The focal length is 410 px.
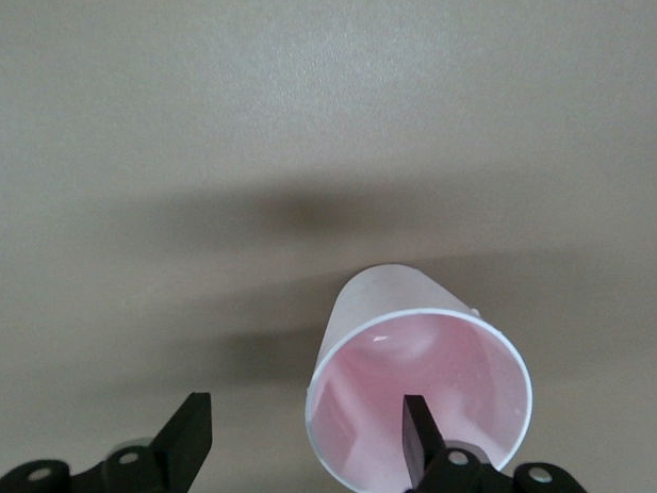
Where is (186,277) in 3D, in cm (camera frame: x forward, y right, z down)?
(21.1, -7.2, 1.6)

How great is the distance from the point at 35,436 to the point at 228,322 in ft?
0.45

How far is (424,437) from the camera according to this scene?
4.77 inches

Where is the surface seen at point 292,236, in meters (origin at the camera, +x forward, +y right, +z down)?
(0.205, -0.018, -0.005)

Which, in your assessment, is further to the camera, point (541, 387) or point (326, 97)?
point (541, 387)

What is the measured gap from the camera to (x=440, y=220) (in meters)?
0.20

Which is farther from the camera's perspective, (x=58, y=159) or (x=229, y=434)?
(x=229, y=434)

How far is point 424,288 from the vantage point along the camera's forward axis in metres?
0.18

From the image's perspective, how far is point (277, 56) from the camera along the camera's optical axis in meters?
0.18

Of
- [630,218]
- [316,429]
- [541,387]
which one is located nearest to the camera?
[316,429]

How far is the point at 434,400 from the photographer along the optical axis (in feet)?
0.62

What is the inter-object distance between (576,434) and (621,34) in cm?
21.5

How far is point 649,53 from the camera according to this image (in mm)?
184

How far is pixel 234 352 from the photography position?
0.730 feet

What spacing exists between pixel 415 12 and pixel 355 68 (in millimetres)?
35

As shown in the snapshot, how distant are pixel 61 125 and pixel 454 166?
18.4cm

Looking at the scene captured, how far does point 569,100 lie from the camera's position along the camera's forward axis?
189 millimetres

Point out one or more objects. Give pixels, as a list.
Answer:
- pale pink plastic cup (415,389)
